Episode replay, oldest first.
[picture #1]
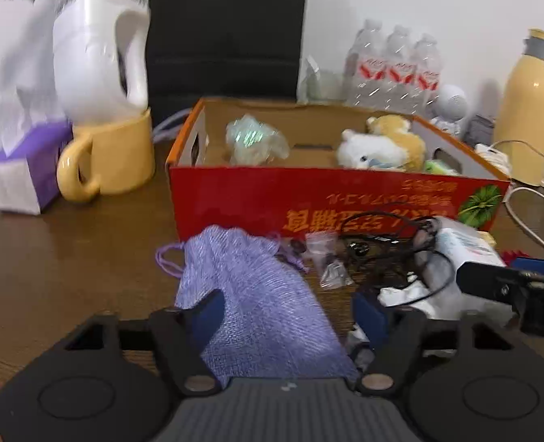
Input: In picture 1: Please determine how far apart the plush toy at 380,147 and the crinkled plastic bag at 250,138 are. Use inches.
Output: 6.2
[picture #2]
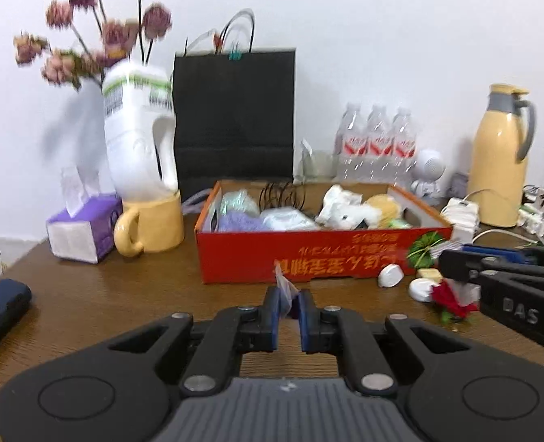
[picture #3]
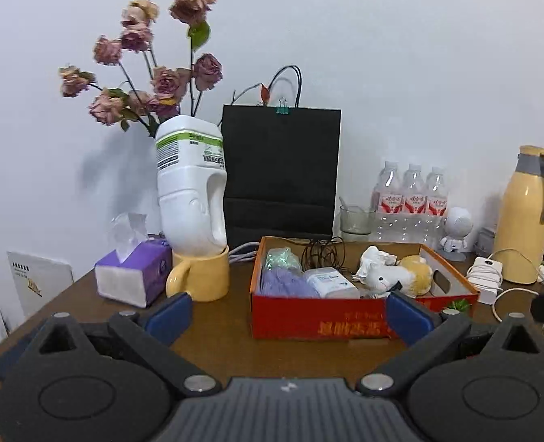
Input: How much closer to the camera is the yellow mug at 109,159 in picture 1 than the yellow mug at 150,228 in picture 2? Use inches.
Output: 5.6
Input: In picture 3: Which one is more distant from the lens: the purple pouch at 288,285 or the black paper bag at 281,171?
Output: black paper bag
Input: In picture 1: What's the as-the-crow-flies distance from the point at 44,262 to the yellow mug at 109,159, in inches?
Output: 5.0
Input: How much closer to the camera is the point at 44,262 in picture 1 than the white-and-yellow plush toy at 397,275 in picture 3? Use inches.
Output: 10.9
